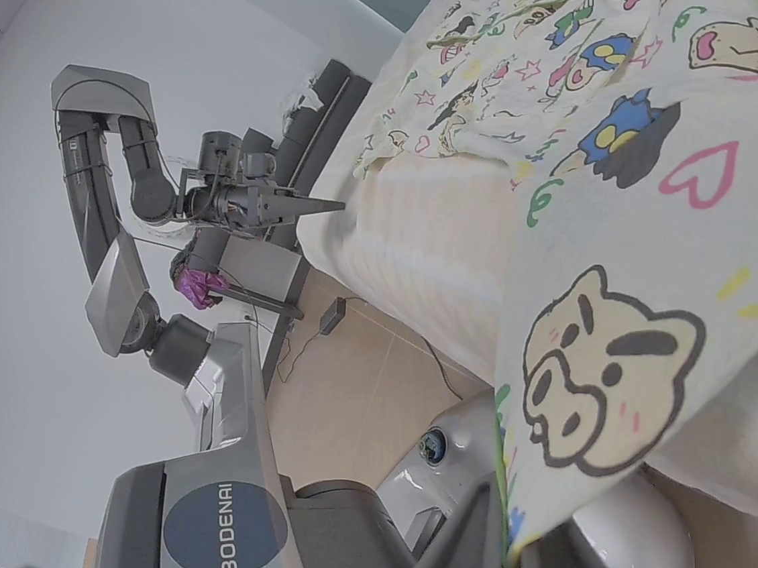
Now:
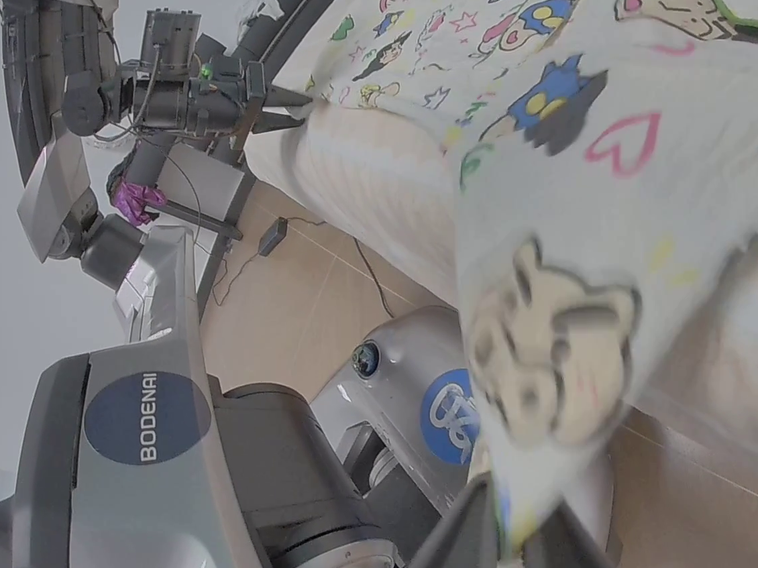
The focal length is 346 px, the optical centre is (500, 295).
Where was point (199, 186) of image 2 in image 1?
[259, 271]
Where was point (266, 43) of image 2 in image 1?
[310, 134]
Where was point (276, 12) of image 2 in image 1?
[316, 103]
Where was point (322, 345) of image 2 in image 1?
[386, 422]
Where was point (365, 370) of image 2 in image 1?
[432, 457]
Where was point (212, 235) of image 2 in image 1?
[274, 316]
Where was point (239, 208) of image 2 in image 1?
[299, 289]
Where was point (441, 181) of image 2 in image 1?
[497, 294]
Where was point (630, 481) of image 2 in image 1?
[712, 549]
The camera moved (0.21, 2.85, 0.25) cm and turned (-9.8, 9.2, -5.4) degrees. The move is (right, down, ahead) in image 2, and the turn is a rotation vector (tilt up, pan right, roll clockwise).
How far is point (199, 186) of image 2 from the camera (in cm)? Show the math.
In image 1: (259, 271)
Lens distortion: too large to triangulate
Depth: about 160.9 cm
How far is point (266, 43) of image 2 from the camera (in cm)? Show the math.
In image 1: (310, 134)
Lens distortion: too large to triangulate
Depth: about 141.6 cm
